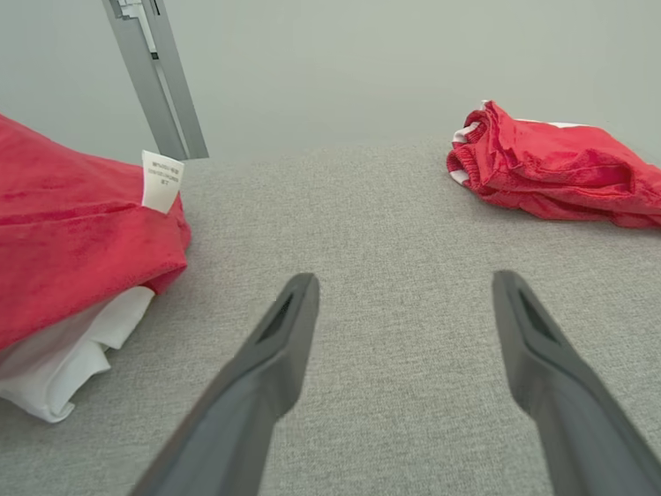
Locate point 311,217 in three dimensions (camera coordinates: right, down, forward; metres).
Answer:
(-0.013, -0.022, 0.328)

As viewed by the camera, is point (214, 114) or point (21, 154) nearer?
point (21, 154)

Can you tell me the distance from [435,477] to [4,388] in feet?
0.621

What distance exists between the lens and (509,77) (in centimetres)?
70.8

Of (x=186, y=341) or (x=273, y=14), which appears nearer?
(x=186, y=341)

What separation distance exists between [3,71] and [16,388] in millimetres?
682

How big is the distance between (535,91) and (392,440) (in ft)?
2.382

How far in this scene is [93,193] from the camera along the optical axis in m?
0.221

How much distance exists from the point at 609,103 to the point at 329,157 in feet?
2.035

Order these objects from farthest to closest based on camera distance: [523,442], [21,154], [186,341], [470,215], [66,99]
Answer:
[66,99]
[470,215]
[186,341]
[21,154]
[523,442]

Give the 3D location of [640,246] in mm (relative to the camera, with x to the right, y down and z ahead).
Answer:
(205, -1, 265)

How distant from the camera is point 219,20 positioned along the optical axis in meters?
0.659

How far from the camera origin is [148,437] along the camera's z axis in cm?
20.0

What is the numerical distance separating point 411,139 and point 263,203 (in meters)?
0.190

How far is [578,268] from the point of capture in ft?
0.828

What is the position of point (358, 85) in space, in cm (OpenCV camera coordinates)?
(4.7, -26.6, 71.3)

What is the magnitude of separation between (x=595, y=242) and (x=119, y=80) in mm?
704

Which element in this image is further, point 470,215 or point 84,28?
point 84,28

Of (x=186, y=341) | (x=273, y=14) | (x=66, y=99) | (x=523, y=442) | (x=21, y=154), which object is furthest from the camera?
(x=66, y=99)

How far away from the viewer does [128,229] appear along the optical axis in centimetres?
22.7

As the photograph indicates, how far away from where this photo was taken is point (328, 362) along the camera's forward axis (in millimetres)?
219

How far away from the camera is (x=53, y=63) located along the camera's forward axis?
2.261 feet

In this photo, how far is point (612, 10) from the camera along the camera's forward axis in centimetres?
64.9
